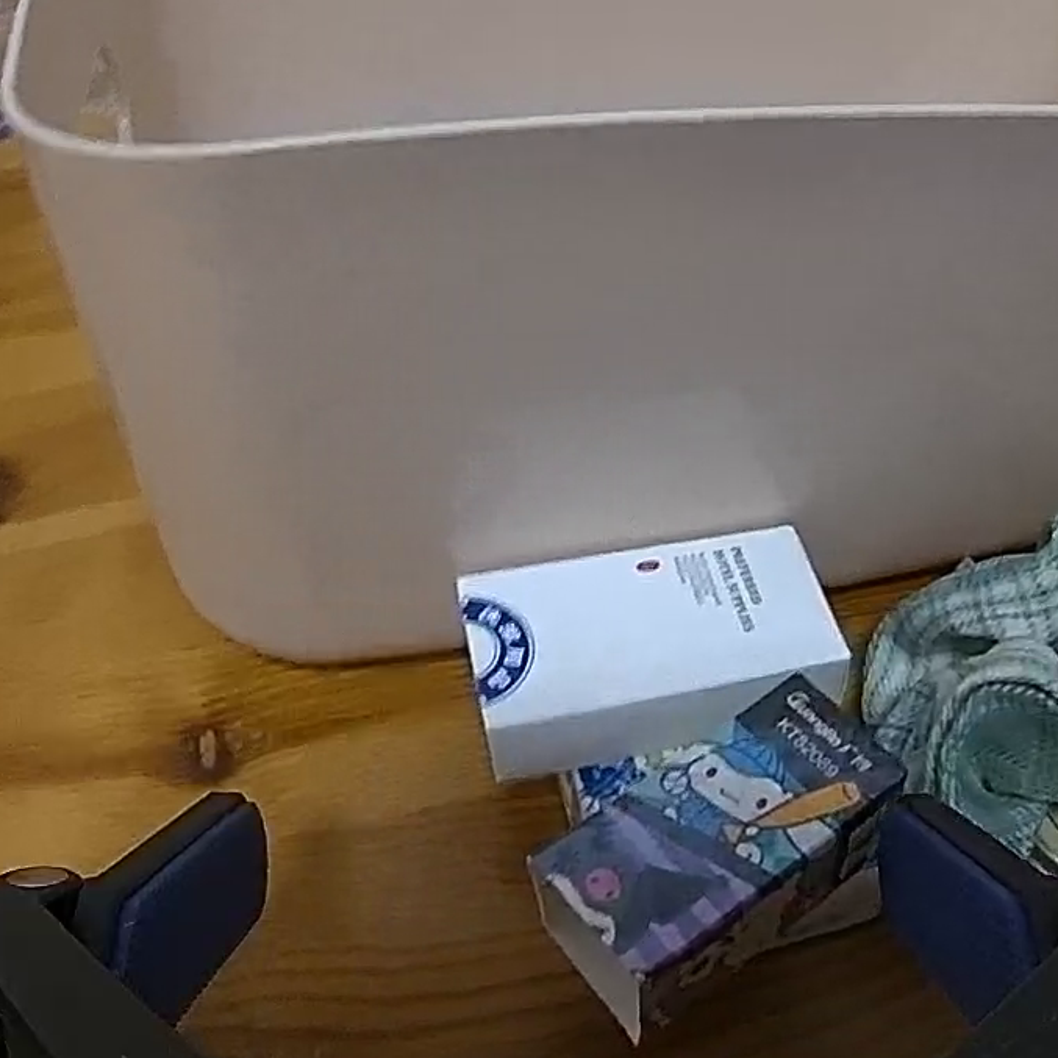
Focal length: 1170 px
(1) If a label said the beige plastic bin near x=557, y=183 is shorter than the small cartoon-printed box near x=696, y=860, would the label be inaccurate?
Solution: yes
(2) Which would leave more of the scene visible when the robot holds it up to its camera, the beige plastic bin near x=557, y=183 or the small cartoon-printed box near x=696, y=860?
Solution: the small cartoon-printed box
(3) To move the small cartoon-printed box near x=696, y=860 off the picture by the shortest route, should it be slid right or left?
Solution: right
